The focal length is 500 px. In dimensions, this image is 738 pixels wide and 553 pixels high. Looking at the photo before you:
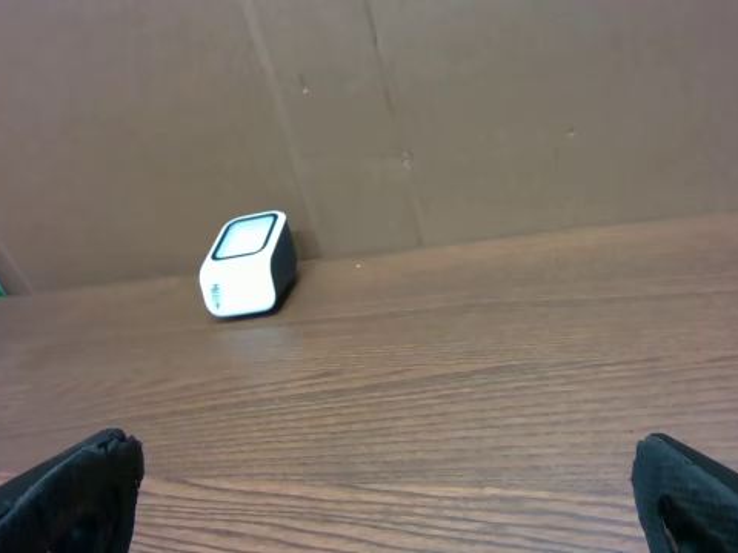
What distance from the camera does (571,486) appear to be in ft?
0.94

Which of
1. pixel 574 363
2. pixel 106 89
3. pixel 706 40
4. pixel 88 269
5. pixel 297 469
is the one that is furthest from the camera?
pixel 88 269

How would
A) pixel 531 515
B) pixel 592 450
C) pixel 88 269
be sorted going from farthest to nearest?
1. pixel 88 269
2. pixel 592 450
3. pixel 531 515

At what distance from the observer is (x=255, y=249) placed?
1.938 feet

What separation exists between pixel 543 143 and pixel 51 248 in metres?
0.81

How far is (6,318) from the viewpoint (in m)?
0.82

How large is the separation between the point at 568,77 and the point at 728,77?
15.6cm

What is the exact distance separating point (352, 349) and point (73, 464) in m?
0.41

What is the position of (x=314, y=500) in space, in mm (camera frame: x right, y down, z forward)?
(-35, 146, 328)

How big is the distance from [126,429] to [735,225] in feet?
2.09

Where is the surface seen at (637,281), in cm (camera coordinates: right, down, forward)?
(25.5, 0.5, 45.8)

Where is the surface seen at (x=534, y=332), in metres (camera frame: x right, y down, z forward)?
(0.146, 0.049, 0.431)

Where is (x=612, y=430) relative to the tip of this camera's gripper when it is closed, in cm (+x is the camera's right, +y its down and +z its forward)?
(15.3, 6.6, 21.8)

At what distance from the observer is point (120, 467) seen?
0.285ft

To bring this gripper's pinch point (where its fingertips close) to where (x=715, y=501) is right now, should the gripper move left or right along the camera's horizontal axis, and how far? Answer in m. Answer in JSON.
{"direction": "right", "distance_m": 0.047}

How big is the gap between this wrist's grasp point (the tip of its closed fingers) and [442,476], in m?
0.25

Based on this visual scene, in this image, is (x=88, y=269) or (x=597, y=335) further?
(x=88, y=269)

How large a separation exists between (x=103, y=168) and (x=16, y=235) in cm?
26.3

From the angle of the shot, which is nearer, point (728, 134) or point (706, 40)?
point (706, 40)

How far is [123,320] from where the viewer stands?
0.69 meters

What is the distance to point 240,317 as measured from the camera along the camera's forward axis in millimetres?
606

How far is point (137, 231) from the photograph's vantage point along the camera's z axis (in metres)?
0.80

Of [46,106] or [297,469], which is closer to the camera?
[297,469]

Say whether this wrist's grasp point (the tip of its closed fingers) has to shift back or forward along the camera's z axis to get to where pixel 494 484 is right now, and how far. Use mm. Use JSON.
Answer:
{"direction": "forward", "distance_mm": 207}

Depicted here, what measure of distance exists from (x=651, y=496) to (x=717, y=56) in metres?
0.56

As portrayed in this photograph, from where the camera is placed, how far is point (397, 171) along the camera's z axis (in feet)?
2.06

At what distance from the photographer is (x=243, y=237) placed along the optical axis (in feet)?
2.03
